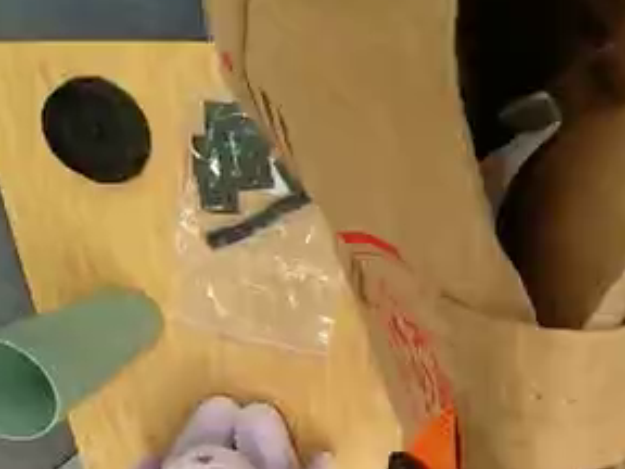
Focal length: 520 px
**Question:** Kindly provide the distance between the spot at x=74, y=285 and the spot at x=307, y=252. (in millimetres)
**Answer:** 254 mm.

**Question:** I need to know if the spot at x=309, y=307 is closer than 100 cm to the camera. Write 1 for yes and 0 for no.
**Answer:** 1

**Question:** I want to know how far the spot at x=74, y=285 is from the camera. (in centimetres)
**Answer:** 62.9 cm.

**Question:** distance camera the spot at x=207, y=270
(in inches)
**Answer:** 22.8 in.

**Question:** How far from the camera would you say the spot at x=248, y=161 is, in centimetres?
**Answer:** 54.4 cm.

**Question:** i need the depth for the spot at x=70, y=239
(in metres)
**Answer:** 0.621 m.

